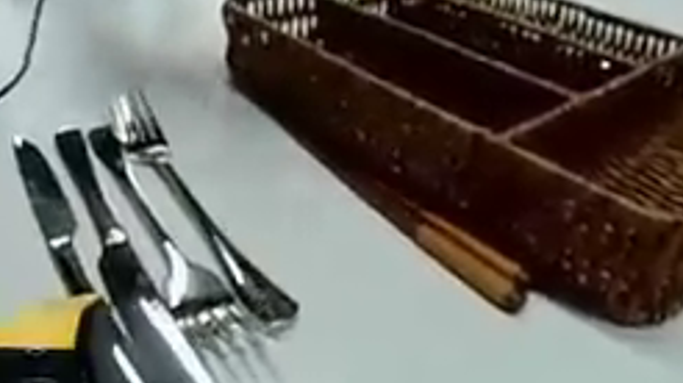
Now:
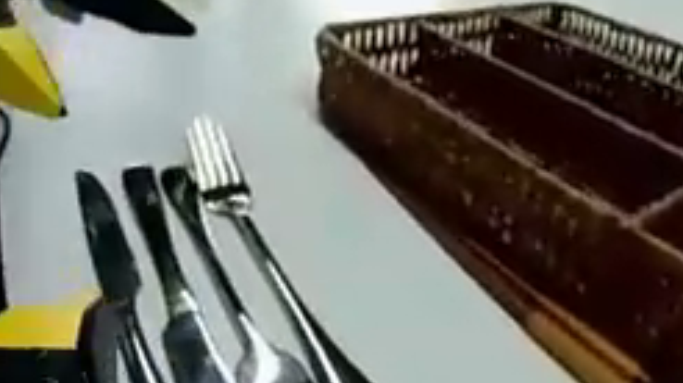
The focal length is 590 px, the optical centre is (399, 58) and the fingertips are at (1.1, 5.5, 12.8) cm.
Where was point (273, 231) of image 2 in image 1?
[190, 174]
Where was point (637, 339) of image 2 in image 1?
[515, 244]
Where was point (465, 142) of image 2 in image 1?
[355, 88]
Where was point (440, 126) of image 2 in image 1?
[333, 75]
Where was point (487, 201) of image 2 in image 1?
[378, 137]
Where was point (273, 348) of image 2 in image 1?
[191, 264]
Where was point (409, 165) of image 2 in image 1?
[310, 113]
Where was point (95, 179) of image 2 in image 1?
[32, 145]
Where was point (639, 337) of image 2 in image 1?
[518, 242]
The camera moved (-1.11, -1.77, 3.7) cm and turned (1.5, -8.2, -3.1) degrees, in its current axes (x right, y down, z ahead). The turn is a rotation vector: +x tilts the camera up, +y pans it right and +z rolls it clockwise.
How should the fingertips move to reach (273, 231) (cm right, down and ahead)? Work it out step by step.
In image 1: (190, 174)
Lens distortion: noticeable, but triangulation still works here
With the camera's turn undone = (190, 174) rotated by (-1.5, 8.2, 3.1) degrees = (274, 176)
Parallax in y = 176 - 231 = -55 px
Pixels from centre = 176 - 58 = 118 px
Depth = (focal length × move down - pixels from centre × move ahead) / parallax = (590 × (-1.77) - 118 × 3.7) / (-55) = (-1044.3 - 436.6) / (-55) = -1480.9 / (-55) = 26.9 cm
Right of the camera ≈ -6.0 cm
Down from the camera ≈ 8.3 cm
From the fingertips = (right, down, depth) - fingertips = (-6.0, 8.3, 26.9) - (1.1, 5.5, 12.8) = (-7.1, 2.8, 14.1) cm
Between the fingers? no
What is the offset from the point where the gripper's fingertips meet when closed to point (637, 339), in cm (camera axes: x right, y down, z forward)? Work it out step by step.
In image 1: (515, 244)
Lens distortion: too large to triangulate
Depth by eye ≈ 19.1 cm
Right of the camera ≈ 9.0 cm
Down from the camera ≈ 10.7 cm
From the fingertips = (right, down, depth) - fingertips = (9.0, 10.7, 19.1) - (1.1, 5.5, 12.8) = (7.9, 5.2, 6.3) cm
Between the fingers? no
